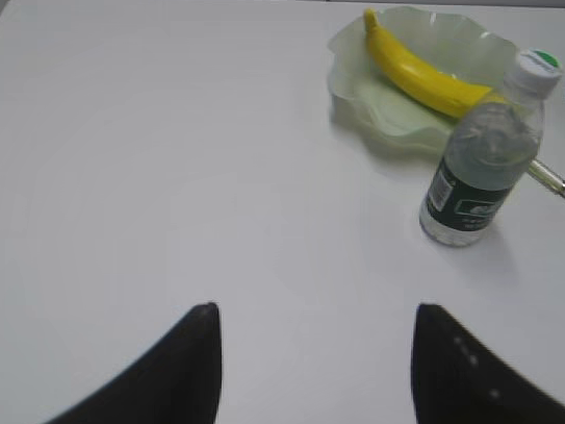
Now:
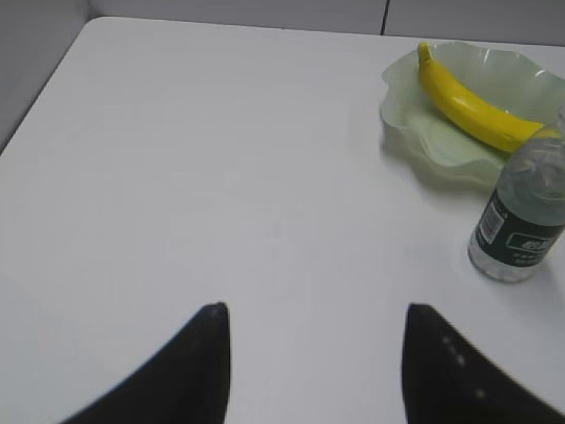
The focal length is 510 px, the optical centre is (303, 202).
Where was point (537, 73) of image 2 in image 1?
[482, 35]
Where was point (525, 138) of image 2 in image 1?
[473, 102]
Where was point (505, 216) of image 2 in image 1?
[453, 183]
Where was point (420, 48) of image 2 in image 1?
[366, 14]
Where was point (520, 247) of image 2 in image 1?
[469, 212]
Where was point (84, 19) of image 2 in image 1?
out of view
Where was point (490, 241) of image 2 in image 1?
[440, 208]
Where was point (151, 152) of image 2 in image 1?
[90, 135]
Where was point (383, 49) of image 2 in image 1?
[329, 16]
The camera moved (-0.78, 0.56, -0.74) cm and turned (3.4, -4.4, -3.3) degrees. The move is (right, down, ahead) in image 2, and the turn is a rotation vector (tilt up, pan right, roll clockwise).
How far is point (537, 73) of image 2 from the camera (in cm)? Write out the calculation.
Same point in image 1: (482, 35)
Lens distortion: small
Without the rotation = (482, 35) rotated by (-3.4, 4.4, 3.3) degrees = (532, 75)
Disparity in x = 532 − 537 = -5 px, too small to triangulate
Depth by eye ≈ 57.3 cm
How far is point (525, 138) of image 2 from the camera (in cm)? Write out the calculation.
Same point in image 1: (473, 102)
Lens distortion: small
Without the rotation = (473, 102) rotated by (-3.4, 4.4, 3.3) degrees = (521, 142)
Disparity in x = 521 − 525 = -4 px, too small to triangulate
Depth by eye ≈ 49.9 cm
